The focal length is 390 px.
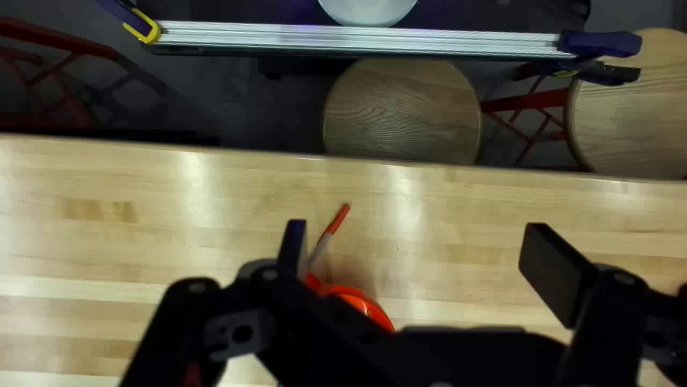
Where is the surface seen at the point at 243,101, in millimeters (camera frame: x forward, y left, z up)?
(1427, 363, 332)

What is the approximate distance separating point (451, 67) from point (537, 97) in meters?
0.295

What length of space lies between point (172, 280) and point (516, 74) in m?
1.307

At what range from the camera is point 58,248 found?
0.511 meters

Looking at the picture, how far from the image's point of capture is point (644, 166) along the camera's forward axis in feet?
2.718

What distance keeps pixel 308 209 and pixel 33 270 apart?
36.9cm

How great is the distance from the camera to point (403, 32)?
1.617 ft

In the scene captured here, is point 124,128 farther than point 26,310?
Yes

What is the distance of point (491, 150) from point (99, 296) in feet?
4.314

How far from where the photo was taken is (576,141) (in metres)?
0.818

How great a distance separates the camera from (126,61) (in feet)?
4.599

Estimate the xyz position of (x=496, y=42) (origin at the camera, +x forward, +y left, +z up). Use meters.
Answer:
(0.496, -0.192, 0.191)

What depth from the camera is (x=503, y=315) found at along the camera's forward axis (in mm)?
535

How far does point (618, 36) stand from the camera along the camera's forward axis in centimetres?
45.2

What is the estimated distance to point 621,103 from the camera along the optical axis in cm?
80.8

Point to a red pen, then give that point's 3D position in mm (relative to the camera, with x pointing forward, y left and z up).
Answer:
[330, 228], at (502, 18, -45)

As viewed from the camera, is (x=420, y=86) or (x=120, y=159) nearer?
(x=120, y=159)

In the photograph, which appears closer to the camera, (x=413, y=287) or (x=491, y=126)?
(x=413, y=287)
